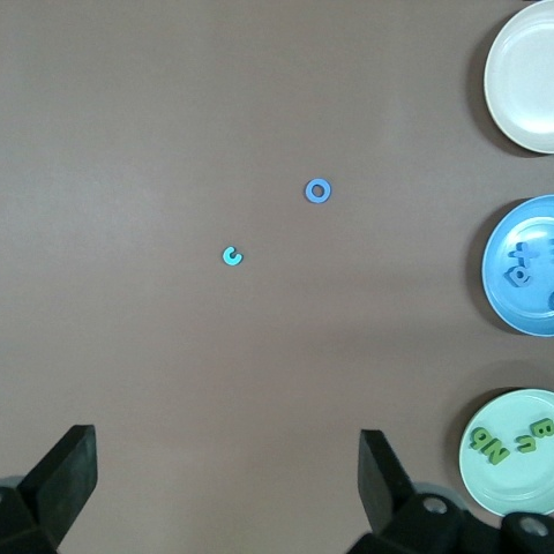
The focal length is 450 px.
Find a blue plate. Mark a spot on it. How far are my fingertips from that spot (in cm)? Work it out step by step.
Where the fingertips would meet: pixel (228, 450), depth ~ 16.4 cm
Blue plate: pixel (551, 256), depth ~ 63.3 cm
Ahead = object depth - fingertip depth = 63.3 - 16.4 = 46.9 cm
Right of the fingertips ~ 43.1 cm
Down from the fingertips ~ -9.8 cm
Total distance = sqrt(ahead**2 + right**2 + down**2) = sqrt(46.9**2 + 43.1**2 + (-9.8)**2) = 64.4 cm
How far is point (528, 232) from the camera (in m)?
0.629
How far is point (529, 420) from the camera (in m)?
0.657
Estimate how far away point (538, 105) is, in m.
0.613
